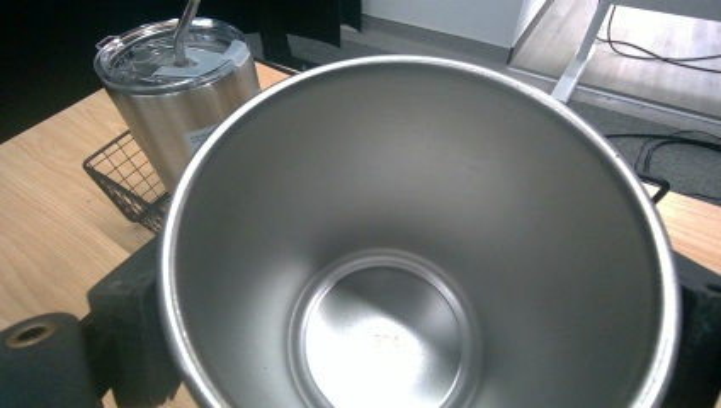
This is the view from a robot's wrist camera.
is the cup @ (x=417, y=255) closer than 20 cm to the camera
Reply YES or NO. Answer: YES
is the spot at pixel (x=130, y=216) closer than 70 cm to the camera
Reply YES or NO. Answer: YES
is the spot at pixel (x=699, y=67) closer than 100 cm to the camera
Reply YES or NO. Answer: NO
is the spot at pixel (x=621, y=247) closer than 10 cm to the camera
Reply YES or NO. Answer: YES
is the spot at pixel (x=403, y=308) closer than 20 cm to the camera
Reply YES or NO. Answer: YES
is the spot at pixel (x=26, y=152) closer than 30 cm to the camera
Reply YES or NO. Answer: NO
